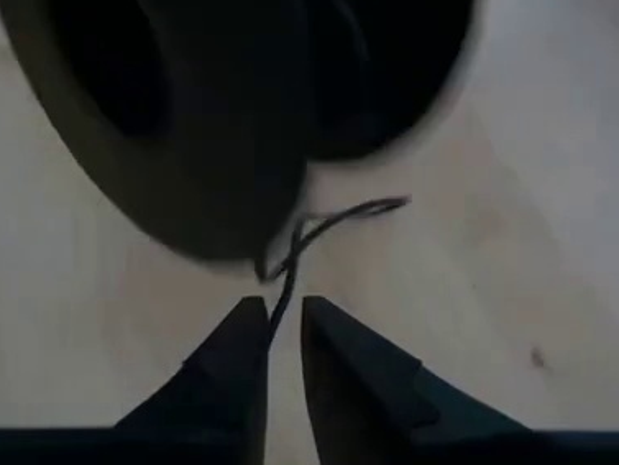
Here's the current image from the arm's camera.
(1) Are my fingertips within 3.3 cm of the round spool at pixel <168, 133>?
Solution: No
